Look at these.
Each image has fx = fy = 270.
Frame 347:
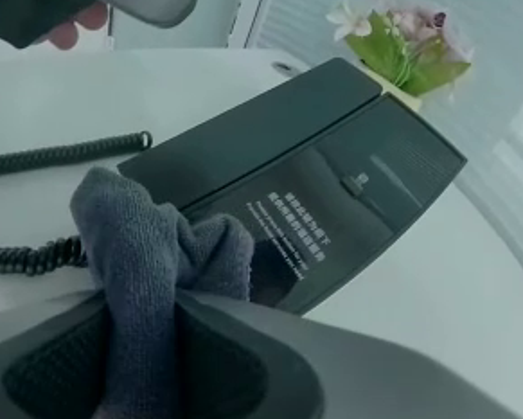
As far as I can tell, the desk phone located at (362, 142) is 16.8 cm from the camera.
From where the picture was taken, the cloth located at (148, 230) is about 9.4 cm away.
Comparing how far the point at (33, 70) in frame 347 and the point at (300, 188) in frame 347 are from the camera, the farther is the point at (33, 70) in frame 347.
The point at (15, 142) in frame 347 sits 13.5 cm from the camera.
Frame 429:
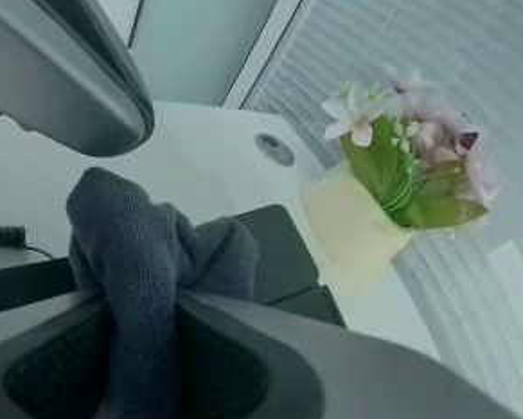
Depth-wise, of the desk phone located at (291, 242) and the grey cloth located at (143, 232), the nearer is the grey cloth.
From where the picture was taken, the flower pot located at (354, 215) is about 30.3 cm away.
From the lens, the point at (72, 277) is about 10.7 cm away.
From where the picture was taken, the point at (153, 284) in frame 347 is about 9.1 cm away.
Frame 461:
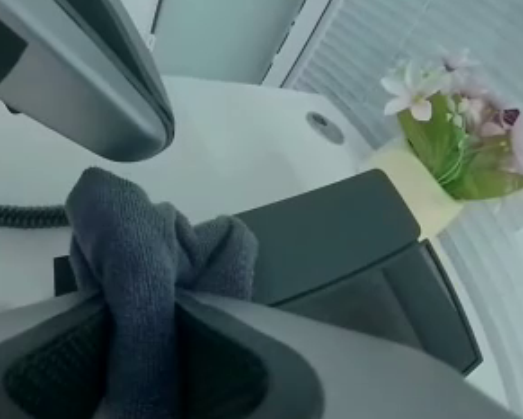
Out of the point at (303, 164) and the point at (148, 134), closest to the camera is the point at (148, 134).
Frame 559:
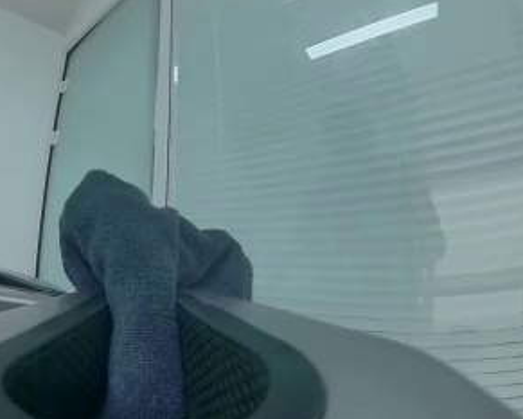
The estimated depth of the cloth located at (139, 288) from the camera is 8.6 cm.
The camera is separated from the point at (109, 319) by 8.4 cm.
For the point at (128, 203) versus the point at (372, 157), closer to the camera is the point at (128, 203).
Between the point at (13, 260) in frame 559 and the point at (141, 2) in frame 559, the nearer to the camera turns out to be the point at (141, 2) in frame 559.
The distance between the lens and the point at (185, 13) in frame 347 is 8.4 cm.
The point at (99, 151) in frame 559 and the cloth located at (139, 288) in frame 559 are 101.0 cm apart.
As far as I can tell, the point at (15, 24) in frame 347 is 7.2 cm from the camera.
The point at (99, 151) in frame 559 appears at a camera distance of 88.9 cm.
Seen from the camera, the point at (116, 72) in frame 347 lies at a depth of 24.4 cm.
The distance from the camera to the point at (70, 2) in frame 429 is 6.6 cm.
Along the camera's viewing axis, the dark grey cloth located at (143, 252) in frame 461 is 9.2 cm out.
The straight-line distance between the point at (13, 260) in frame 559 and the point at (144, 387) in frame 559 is 151.7 cm.
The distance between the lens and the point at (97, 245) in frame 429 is 8.8 cm.
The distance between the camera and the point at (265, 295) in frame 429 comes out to 12.8 cm.
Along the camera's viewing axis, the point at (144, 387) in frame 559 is 7.6 cm out.
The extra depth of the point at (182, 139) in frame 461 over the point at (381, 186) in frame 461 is 8.2 cm.
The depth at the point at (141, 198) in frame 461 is 9.8 cm.
